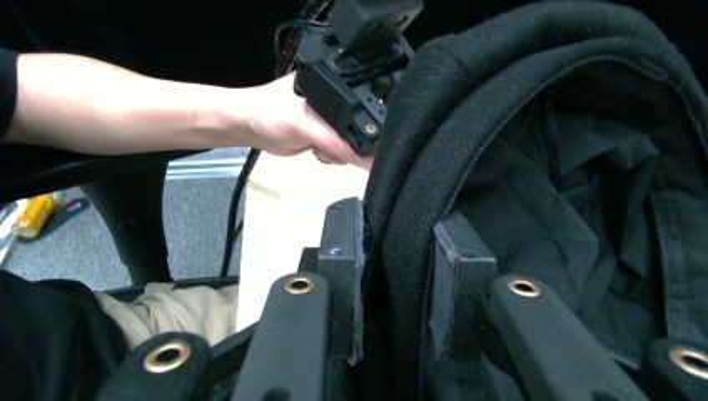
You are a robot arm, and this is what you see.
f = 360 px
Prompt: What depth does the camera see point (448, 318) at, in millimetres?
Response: Roughly 77 mm from the viewpoint.

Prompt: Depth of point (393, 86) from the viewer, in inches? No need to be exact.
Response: Close to 9 in.

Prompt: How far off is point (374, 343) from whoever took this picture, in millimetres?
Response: The depth is 98 mm.

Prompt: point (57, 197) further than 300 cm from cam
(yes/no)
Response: no

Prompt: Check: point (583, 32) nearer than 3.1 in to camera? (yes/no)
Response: no

